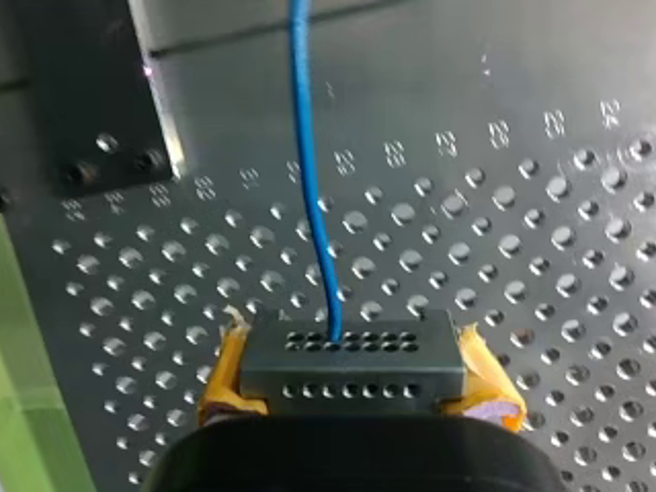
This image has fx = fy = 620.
From where the picture was taken, pixel (476, 150) is about 23.8 cm away.
The estimated depth of pixel (111, 210) from the camera is 26.7 cm.
In this image, the depth of pixel (398, 91) is roughly 23.6 cm.
The range from the camera to pixel (87, 97) is 25.2 cm.
The distance between the lens and pixel (74, 279) is 27.9 cm.
